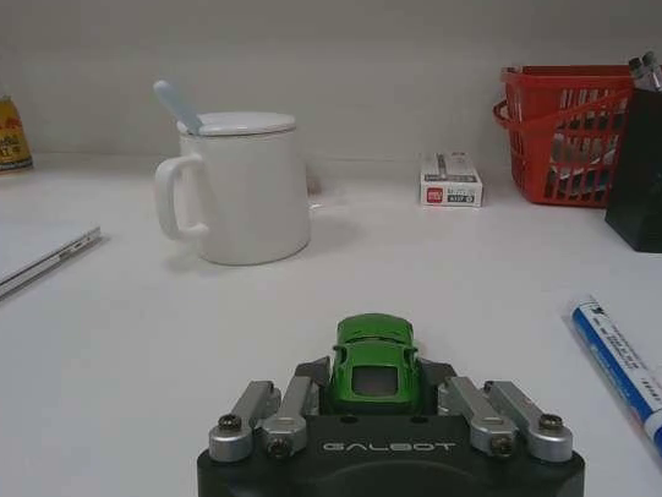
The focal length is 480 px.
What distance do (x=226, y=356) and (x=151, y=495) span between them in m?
0.082

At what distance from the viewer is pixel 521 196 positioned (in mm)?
477

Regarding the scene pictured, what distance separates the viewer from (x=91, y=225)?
39.3cm

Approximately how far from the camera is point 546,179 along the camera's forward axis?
1.419 ft

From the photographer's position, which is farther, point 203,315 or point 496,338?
point 203,315

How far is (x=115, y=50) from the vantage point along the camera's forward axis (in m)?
0.668

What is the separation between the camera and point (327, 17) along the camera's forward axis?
0.584 meters

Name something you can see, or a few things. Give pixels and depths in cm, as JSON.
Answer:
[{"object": "toy car", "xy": [376, 356], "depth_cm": 18.8}, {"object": "red basket", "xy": [562, 132], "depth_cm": 40.6}]

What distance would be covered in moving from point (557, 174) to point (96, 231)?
398 millimetres

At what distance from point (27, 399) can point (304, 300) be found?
0.485ft

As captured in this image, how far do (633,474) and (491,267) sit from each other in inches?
6.93

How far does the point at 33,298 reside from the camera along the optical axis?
1.012 ft

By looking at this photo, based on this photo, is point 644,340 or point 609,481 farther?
point 644,340

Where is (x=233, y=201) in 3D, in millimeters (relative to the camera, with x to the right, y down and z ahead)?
(-65, -31, 325)

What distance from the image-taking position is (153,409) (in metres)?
0.210

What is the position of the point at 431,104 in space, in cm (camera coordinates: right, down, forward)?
(12.4, -17.7, 59.2)

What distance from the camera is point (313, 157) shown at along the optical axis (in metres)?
0.653
